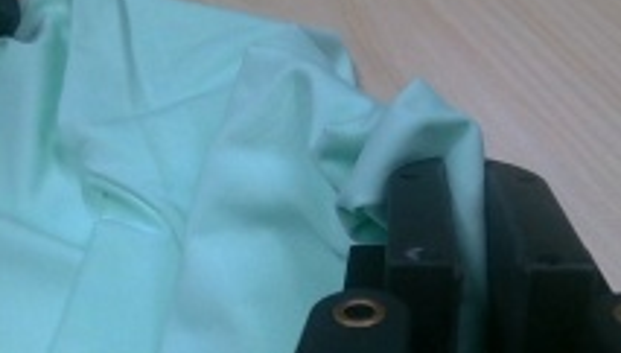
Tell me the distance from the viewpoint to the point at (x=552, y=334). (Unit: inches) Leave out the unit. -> 2.7
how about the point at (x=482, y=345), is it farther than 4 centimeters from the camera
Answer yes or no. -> yes
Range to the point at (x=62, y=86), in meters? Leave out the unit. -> 0.207
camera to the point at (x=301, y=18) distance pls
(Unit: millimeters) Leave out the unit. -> 222
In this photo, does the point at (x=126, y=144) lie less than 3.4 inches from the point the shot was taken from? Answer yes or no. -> no
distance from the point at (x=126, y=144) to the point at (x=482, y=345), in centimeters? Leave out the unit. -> 13.3
